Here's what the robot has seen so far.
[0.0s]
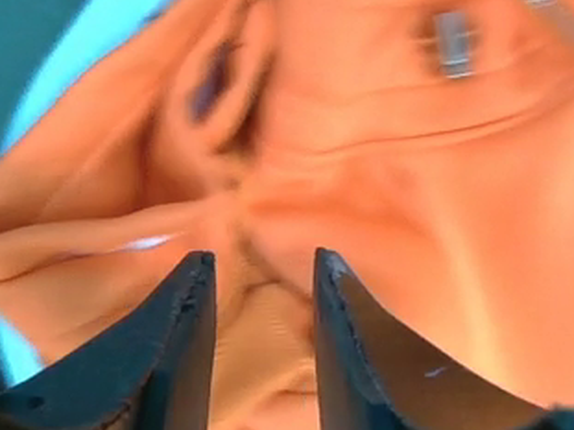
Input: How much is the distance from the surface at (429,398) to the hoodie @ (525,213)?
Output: 179 millimetres or so.
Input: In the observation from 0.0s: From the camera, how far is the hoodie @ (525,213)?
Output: I'd say 244 millimetres.
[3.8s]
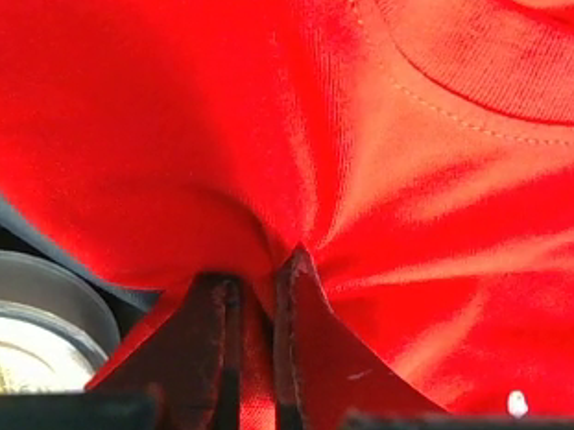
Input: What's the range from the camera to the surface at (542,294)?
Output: Its depth is about 181 millimetres.
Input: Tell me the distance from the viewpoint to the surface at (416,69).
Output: That's 134 millimetres.
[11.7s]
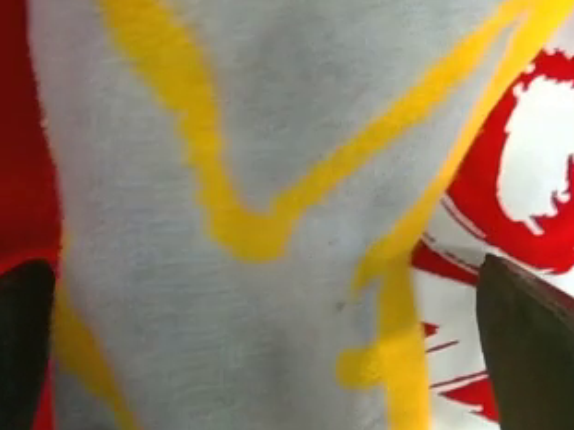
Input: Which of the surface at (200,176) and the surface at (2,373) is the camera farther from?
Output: The surface at (2,373) is more distant.
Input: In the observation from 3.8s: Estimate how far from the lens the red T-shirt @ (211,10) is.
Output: Depth: 111 millimetres.
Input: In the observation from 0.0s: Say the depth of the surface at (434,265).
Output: It's about 237 millimetres away.
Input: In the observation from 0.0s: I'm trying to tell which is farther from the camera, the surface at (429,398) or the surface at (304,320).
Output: I'd go with the surface at (304,320).
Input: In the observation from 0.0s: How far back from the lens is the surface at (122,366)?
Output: Maybe 88 millimetres.
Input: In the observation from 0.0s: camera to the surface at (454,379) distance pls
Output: It's roughly 85 millimetres from the lens.
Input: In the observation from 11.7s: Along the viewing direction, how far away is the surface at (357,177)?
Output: Approximately 105 millimetres.
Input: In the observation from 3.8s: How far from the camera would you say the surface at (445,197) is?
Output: The depth is 157 millimetres.
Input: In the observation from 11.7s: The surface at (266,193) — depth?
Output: That's 100 millimetres.
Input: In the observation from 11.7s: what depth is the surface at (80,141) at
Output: About 96 millimetres.
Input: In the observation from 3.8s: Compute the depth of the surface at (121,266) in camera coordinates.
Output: The depth is 127 millimetres.
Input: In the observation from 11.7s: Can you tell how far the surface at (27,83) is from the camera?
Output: Somewhere near 133 millimetres.
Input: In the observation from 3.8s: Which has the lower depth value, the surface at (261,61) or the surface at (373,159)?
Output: Pretty sure it's the surface at (261,61).
